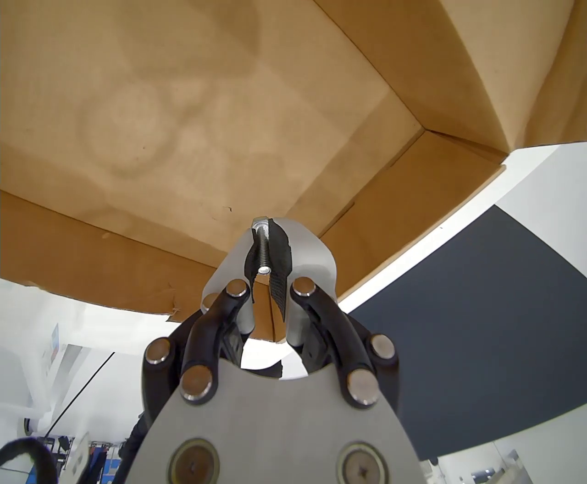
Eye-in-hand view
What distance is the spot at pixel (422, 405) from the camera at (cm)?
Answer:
58.9 cm.
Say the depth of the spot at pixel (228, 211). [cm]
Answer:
I'd say 18.1 cm.
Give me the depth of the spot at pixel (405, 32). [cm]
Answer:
Close to 8.5 cm.
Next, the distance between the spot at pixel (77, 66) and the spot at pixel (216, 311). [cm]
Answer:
Looks like 14.9 cm.
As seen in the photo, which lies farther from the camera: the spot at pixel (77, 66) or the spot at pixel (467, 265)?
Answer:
The spot at pixel (467, 265) is farther.
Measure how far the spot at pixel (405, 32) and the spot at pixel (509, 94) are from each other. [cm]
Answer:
Roughly 5.4 cm in a straight line.
